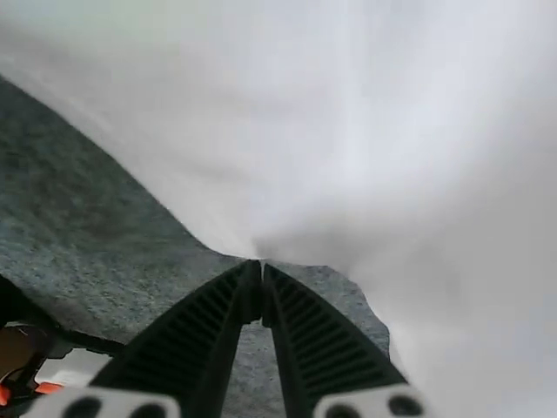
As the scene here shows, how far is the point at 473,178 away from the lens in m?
0.12

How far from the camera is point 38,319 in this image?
8.89 inches

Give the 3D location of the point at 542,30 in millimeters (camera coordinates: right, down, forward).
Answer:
(55, -38, 84)

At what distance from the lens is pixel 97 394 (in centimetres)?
7.1

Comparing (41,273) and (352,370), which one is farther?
(41,273)

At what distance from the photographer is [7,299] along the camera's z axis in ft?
0.69

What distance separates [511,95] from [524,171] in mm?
24

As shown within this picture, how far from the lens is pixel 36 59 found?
0.352ft

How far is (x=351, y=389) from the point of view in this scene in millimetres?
84

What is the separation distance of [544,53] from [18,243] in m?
0.20

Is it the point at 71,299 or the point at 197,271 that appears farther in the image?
the point at 71,299

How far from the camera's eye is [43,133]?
0.13m

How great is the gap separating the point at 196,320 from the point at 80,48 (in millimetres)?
78

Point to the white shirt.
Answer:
[392,131]

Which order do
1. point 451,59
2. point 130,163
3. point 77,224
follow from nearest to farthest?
point 451,59, point 130,163, point 77,224

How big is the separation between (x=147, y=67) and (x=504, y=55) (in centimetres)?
9.0

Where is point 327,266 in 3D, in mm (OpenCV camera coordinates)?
(15, 21, 143)

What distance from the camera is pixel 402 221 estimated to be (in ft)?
0.42
